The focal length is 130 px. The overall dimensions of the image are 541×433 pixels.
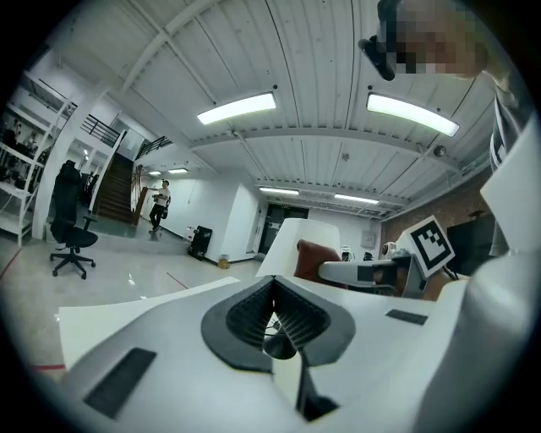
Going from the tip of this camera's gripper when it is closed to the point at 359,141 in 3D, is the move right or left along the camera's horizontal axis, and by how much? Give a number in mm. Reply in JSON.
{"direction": "right", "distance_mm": 1282}

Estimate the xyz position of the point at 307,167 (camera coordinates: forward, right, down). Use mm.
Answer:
(2790, 837, -1118)

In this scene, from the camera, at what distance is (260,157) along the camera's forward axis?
9.356ft

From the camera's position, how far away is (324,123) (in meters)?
1.591

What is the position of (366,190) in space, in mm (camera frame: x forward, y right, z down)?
(2937, 2555, -663)

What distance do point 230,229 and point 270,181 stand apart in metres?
1.844

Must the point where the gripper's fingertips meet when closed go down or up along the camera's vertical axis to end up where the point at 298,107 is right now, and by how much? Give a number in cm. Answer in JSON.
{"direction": "up", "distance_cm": 154.6}

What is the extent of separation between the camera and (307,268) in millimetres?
176

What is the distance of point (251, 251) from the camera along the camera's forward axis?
4483 millimetres

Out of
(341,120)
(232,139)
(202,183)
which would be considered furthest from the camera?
(202,183)

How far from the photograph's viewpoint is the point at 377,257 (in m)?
3.694

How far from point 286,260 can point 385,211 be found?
188.67 inches

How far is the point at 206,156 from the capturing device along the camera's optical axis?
3021 millimetres

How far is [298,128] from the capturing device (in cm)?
177.1

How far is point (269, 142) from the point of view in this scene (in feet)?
7.539

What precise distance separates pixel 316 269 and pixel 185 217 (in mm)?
4293

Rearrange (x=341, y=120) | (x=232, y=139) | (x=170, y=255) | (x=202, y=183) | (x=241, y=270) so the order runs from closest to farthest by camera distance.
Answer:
(x=341, y=120) → (x=232, y=139) → (x=170, y=255) → (x=241, y=270) → (x=202, y=183)

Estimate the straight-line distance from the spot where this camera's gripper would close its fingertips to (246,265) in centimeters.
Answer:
391.4

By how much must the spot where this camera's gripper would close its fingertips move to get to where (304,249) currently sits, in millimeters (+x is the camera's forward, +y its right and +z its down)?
(75, 43, -3)

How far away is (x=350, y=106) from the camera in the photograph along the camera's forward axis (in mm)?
1166

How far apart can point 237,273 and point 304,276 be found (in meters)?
3.068

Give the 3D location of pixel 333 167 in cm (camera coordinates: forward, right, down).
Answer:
(254.2, 136.4, -104.0)

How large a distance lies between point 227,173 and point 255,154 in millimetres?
1183

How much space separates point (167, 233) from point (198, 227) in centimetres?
129.4

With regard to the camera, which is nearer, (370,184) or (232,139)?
(232,139)

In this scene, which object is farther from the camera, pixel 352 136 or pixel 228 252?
pixel 228 252
